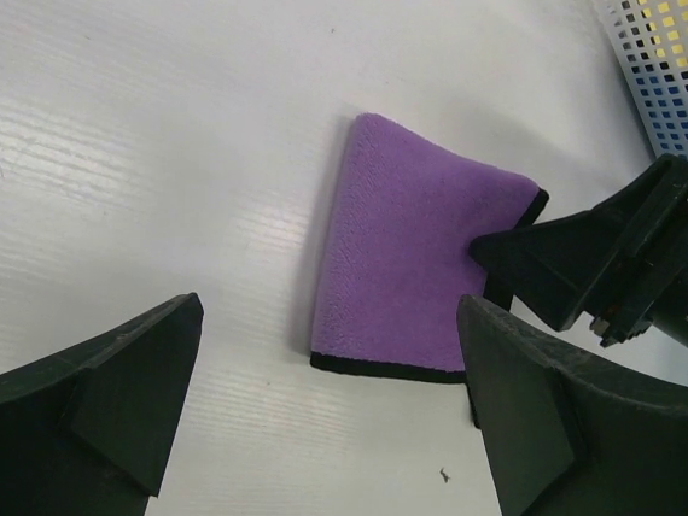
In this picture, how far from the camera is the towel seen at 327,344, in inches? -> 10.6 inches
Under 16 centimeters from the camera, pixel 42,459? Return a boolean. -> true
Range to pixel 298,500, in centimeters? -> 27.4 centimeters
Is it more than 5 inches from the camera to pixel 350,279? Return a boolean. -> true
